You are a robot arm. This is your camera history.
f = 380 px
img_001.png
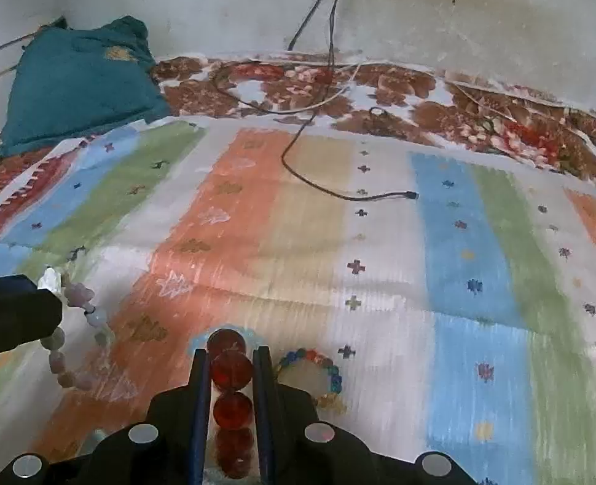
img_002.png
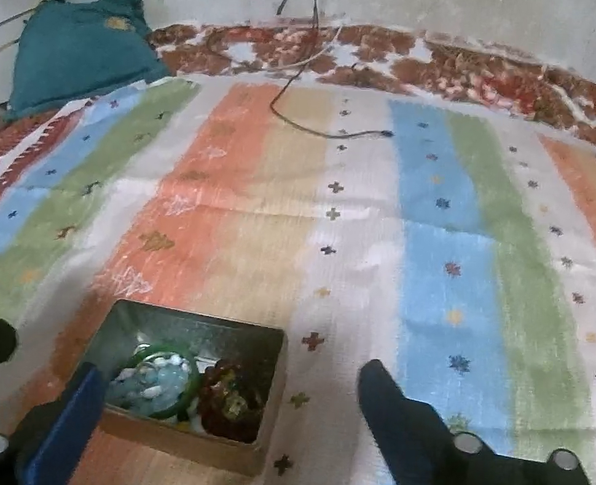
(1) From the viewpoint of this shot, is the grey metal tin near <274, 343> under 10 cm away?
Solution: No.
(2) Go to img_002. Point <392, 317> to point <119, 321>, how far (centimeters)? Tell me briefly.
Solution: Straight-line distance, point <392, 317> to point <119, 321>: 24.2 cm.
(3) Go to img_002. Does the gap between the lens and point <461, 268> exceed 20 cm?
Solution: Yes.
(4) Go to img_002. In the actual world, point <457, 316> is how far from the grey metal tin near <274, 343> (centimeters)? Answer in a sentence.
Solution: A string stretched from point <457, 316> to the grey metal tin near <274, 343> would measure 19.4 cm.
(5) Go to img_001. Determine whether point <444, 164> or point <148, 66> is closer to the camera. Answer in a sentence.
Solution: In the comparison between point <444, 164> and point <148, 66>, the closer to the camera is point <444, 164>.
